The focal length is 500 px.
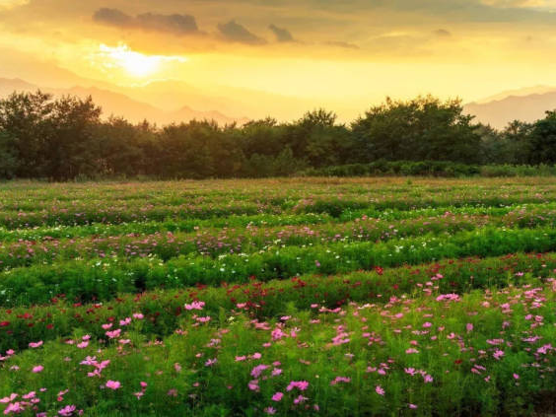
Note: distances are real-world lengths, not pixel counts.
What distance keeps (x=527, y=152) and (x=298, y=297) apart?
67364mm

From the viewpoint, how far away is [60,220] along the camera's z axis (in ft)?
63.0

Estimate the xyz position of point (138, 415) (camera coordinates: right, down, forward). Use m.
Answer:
(-1.36, 2.02, 4.91)

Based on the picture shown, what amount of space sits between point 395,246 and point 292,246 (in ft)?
8.21

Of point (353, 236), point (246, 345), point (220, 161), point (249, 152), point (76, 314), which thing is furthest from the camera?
point (249, 152)

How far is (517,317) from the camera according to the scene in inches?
264

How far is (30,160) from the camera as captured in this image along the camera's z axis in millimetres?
65630

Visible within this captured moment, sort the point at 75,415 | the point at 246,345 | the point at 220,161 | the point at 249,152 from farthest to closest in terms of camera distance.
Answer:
the point at 249,152
the point at 220,161
the point at 246,345
the point at 75,415

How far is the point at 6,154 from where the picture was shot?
60.7 metres

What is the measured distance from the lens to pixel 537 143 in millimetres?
66360

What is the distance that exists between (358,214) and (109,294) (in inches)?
449

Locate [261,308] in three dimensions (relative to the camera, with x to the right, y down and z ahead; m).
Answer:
(-0.28, 1.69, 8.54)

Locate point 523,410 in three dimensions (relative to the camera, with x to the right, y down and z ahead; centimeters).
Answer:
(275, 226, 559)

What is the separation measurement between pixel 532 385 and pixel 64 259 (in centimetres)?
1005

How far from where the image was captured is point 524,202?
22.6 metres

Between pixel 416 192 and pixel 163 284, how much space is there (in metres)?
19.0

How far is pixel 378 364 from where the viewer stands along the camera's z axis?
5.90 m

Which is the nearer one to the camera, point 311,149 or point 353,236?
point 353,236

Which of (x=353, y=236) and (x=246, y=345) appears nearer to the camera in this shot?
(x=246, y=345)

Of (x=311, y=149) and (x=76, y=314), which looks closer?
(x=76, y=314)

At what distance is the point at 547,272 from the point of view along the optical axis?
33.2 ft

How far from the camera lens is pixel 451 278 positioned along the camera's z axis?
9886mm

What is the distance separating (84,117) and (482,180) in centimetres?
5096
